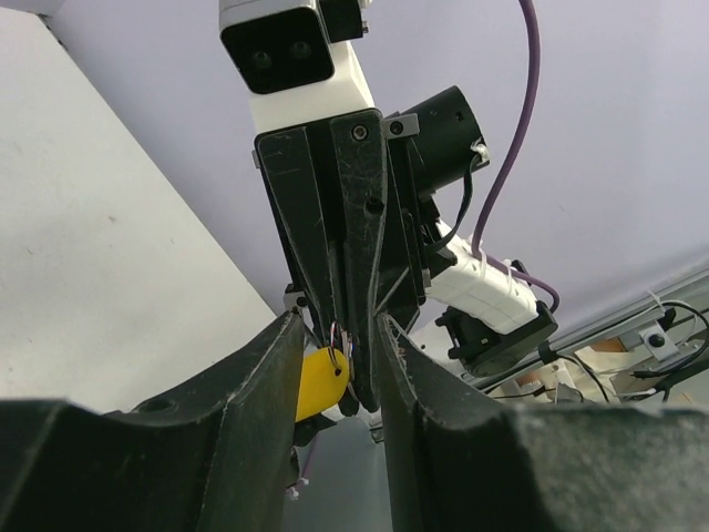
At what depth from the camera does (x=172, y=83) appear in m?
0.787

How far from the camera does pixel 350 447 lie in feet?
2.780

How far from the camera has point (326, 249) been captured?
18.1 centimetres

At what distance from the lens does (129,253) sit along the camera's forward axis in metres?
0.637

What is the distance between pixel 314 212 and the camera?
186 mm

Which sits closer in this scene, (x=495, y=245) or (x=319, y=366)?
(x=319, y=366)

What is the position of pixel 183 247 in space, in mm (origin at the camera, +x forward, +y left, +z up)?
(744, 289, 40)

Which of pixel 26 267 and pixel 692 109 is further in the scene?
pixel 692 109

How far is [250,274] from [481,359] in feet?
1.747

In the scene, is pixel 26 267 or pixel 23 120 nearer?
pixel 26 267

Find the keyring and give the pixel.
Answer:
(321,382)

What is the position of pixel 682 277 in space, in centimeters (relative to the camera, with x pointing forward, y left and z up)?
(71.2, -54.7, -1.1)

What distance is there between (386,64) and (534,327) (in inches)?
19.54

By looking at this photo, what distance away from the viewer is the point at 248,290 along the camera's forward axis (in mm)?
835

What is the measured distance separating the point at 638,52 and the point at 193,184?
2.567 feet

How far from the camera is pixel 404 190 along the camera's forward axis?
0.723 ft

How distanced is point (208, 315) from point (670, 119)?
2.586ft

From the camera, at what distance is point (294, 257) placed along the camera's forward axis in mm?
204
